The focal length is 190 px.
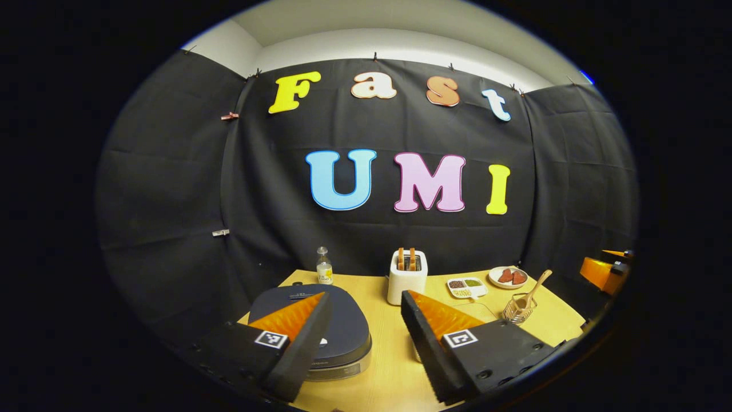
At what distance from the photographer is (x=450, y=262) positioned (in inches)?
31.43

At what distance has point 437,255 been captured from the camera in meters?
0.801

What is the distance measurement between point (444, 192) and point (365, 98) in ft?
2.126

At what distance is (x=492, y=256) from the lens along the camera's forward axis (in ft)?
2.496

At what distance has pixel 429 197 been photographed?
2.597 ft

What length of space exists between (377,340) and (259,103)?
135.4cm

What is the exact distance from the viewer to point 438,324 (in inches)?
3.05

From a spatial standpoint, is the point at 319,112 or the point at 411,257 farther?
the point at 319,112

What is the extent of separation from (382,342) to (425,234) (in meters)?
0.561

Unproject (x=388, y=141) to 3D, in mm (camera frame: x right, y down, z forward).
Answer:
(102, -353, 778)

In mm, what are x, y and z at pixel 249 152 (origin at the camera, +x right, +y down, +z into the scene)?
(-619, -346, 785)

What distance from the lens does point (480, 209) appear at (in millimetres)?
750

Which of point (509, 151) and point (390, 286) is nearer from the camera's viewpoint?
point (390, 286)

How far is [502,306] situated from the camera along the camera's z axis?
0.399 m

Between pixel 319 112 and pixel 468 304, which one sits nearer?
pixel 468 304

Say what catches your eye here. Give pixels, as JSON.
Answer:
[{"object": "dark round-lidded rice cooker", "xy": [342, 326]}, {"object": "wooden spoon", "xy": [537, 285]}]

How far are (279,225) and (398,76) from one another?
1.073 metres

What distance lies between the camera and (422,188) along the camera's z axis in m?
0.791
